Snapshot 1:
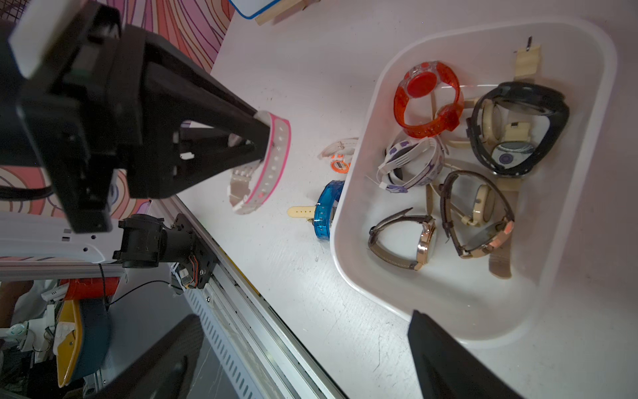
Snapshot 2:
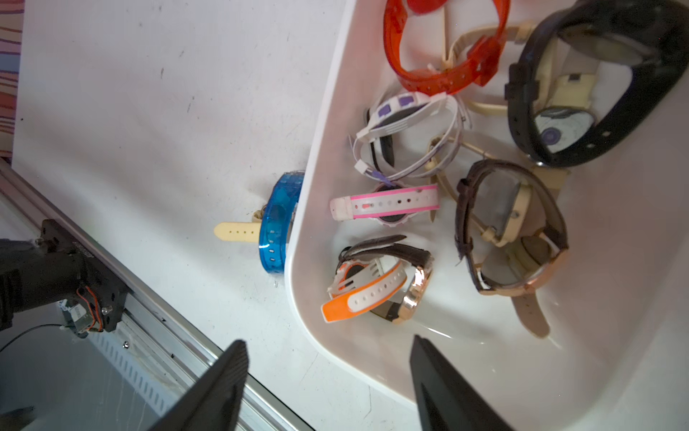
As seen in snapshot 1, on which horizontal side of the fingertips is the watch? right
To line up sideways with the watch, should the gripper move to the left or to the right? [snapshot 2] right
